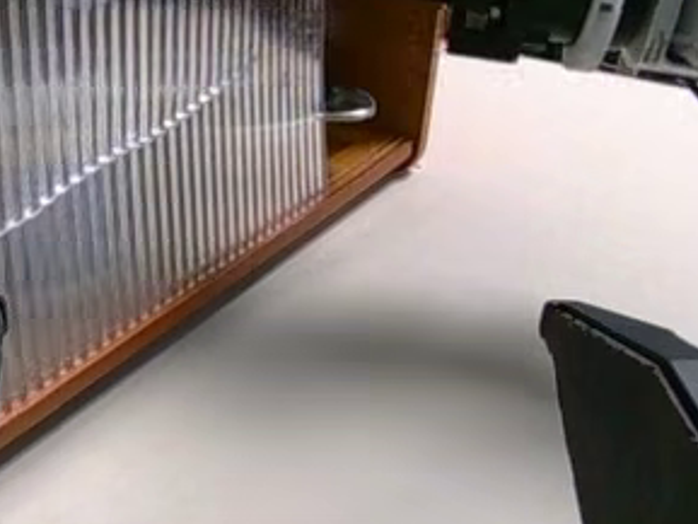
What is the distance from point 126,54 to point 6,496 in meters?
0.148

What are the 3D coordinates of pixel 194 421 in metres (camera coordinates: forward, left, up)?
(0.338, 0.056, -0.058)

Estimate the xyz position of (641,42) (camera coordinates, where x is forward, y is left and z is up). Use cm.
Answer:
(36.1, -10.4, 8.0)

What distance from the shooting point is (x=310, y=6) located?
395mm

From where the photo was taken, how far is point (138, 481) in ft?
1.003

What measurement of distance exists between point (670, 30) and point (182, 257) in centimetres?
19.5

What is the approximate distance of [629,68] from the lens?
37.4cm

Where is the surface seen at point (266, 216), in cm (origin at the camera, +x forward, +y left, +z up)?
(41.0, 3.6, 2.0)

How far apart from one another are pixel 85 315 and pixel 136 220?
38 mm

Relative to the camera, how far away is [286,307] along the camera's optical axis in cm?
41.7

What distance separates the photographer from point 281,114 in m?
0.396

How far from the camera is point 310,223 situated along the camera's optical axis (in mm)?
458

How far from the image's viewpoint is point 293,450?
0.329m

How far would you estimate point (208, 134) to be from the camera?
355 millimetres

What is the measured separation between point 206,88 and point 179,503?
150mm

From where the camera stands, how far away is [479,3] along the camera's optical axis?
1.179ft

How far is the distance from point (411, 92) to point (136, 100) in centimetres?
25.8
